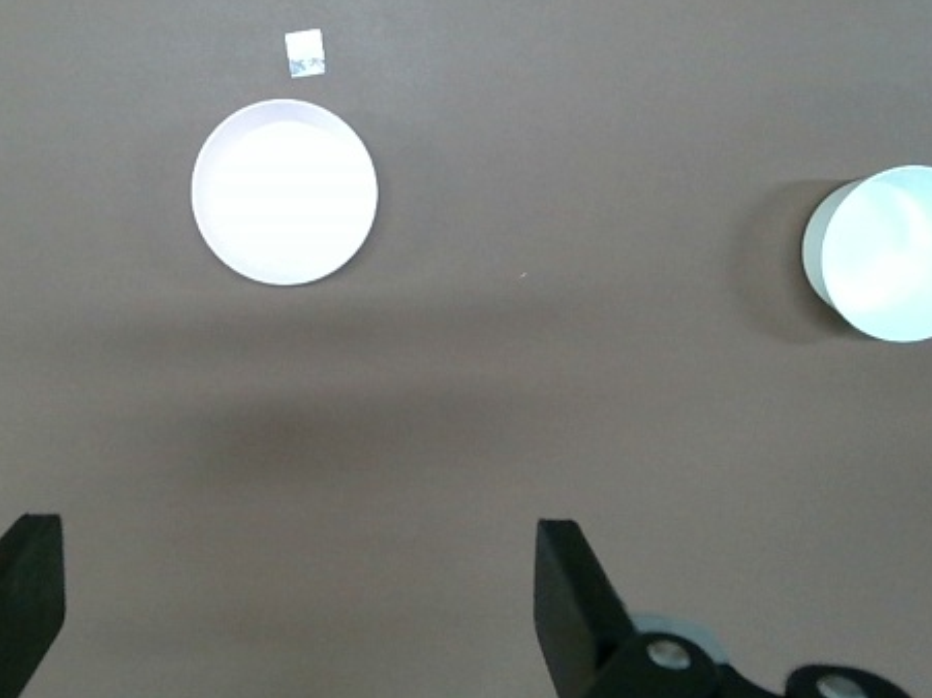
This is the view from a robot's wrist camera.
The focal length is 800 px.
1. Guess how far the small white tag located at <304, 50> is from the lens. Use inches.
21.4
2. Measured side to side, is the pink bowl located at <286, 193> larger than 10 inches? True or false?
False.
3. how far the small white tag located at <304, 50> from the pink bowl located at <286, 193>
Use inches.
3.9
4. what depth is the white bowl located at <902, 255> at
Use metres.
0.560
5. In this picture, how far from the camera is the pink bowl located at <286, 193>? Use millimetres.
555
